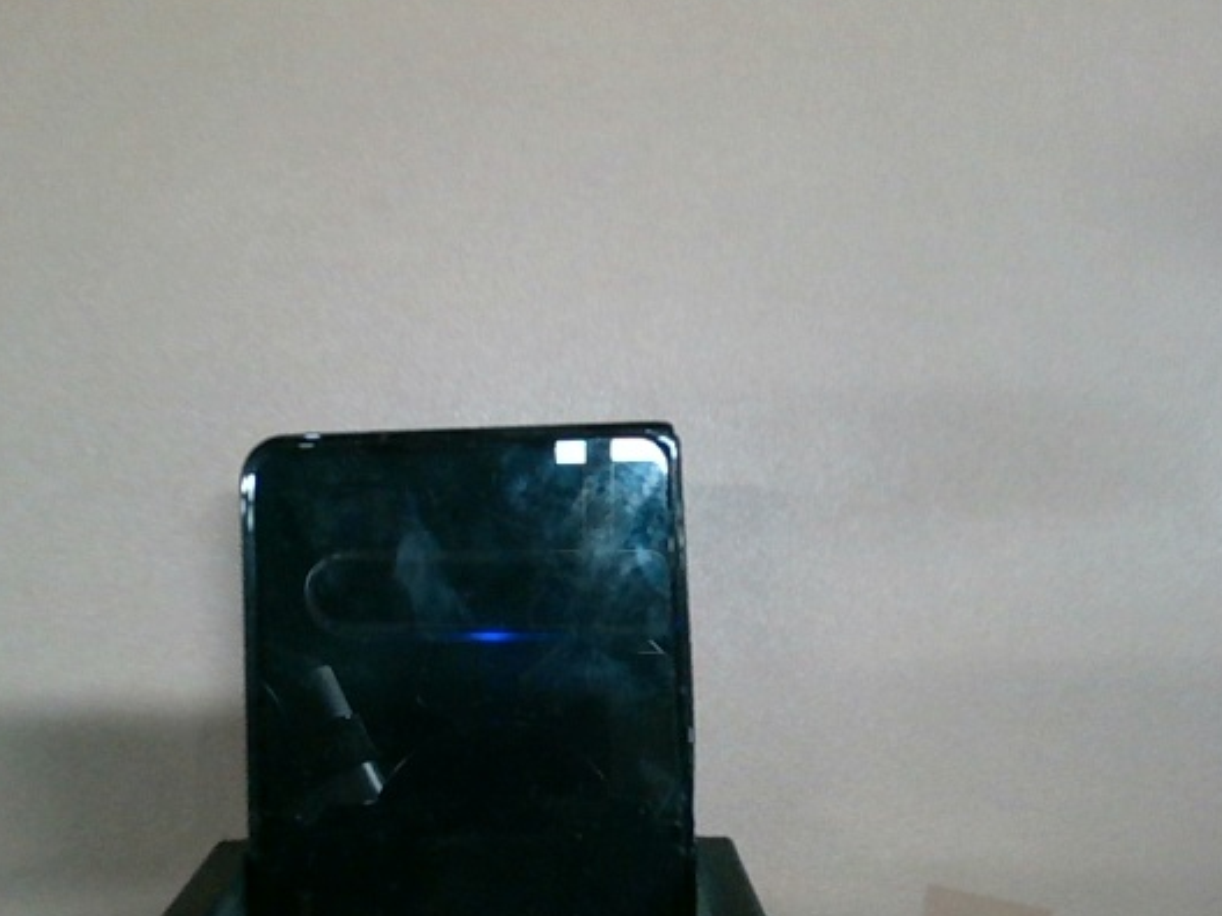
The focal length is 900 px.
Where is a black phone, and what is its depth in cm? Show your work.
Location: (471, 845)
Opposite edges: (249, 758), (692, 749)
Apparent span = sqrt((692 - 249)^2 + (758 - 749)^2) = 443 px
True span: about 6.9 cm
Depth = focal length * true span / apparent span = 900 * 6.9 / 443 = 14.0 cm
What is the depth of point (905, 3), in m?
0.208
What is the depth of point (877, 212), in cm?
20.2
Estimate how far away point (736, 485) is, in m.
0.190
